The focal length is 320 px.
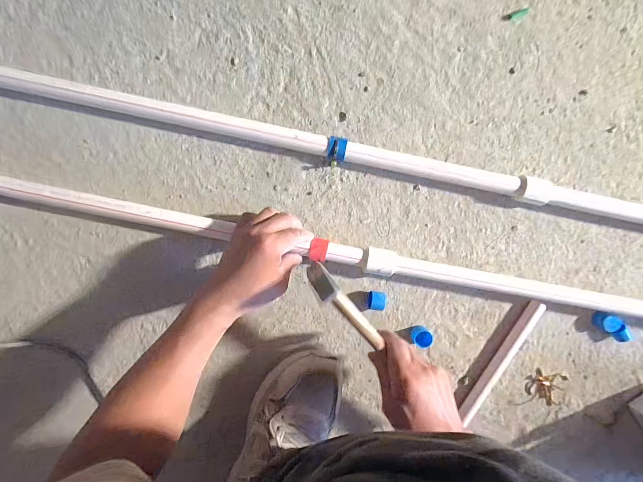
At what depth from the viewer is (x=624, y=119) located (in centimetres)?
46.7

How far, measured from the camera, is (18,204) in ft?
1.412

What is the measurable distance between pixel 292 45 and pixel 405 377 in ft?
1.447

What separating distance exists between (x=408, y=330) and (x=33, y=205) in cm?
55.2

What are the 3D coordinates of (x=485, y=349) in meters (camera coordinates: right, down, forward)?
(0.257, 0.170, 0.505)

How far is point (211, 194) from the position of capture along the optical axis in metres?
0.450

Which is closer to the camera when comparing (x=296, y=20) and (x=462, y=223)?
(x=296, y=20)

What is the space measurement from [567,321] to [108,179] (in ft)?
2.336

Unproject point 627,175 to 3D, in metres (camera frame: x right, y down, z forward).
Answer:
(0.456, -0.097, 0.481)

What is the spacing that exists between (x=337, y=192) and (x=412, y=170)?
11.0 centimetres

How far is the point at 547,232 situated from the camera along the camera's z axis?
0.487 meters

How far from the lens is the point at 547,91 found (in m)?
0.457

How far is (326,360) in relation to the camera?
17.89 inches

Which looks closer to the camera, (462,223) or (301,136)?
(301,136)

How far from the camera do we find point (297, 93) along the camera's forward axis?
44.0 centimetres

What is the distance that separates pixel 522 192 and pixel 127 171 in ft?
1.766

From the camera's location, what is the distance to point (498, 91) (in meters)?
0.453

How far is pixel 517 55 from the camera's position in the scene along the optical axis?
447mm

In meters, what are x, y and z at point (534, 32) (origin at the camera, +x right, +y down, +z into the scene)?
(0.292, -0.286, 0.443)

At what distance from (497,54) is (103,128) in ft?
1.787

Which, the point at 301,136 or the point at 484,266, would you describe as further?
the point at 484,266
